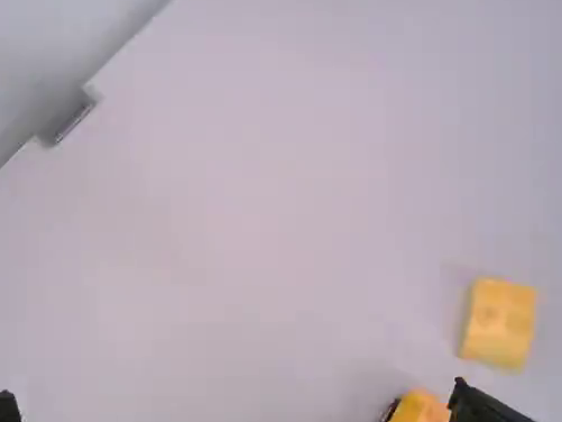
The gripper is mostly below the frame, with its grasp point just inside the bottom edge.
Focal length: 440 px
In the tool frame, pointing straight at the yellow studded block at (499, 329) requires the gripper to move down.
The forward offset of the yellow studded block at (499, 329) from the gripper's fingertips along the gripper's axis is 13.5 centimetres.
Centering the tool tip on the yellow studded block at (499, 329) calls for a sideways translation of 15.2 centimetres to the right.
